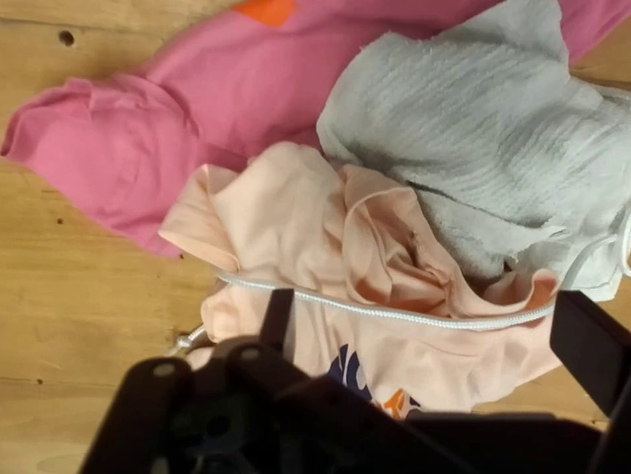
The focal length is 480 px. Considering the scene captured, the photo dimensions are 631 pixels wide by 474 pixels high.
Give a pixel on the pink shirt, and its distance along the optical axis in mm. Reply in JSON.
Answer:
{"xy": [122, 145], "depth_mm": 343}

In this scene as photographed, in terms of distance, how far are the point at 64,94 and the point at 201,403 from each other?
266 millimetres

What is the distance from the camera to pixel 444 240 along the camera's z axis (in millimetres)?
282

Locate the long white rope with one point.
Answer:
(425, 321)

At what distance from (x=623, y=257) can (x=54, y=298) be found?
0.454 m

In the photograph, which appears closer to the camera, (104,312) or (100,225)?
(100,225)

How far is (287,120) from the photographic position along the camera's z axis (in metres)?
0.329

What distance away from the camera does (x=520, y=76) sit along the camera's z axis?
0.892 ft

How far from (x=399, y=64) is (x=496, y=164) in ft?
0.262

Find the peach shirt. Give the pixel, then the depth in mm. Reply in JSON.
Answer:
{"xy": [300, 210], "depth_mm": 276}

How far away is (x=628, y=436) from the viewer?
78 millimetres

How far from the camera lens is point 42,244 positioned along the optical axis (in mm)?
385

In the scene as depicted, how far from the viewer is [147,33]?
0.313m

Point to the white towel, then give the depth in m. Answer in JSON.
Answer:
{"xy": [477, 126], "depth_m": 0.273}

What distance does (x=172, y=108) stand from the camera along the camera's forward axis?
12.68 inches

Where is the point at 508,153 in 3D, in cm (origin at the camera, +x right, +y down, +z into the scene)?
(11.2, -4.9, 27.5)

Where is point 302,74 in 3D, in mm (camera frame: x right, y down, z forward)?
(-8, -104, 312)

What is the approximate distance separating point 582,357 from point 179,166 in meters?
0.289

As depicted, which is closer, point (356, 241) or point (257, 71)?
point (356, 241)

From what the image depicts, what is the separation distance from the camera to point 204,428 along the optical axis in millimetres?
111
